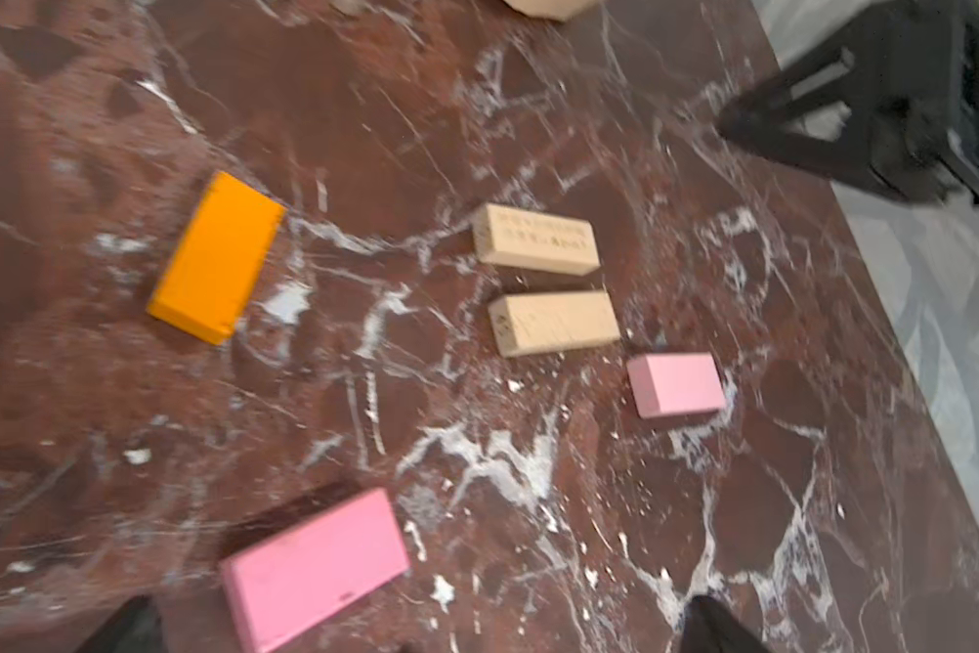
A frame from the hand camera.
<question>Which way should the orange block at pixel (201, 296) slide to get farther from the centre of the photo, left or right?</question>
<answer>left</answer>
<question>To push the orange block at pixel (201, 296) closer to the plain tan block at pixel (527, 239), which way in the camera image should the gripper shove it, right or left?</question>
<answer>right</answer>
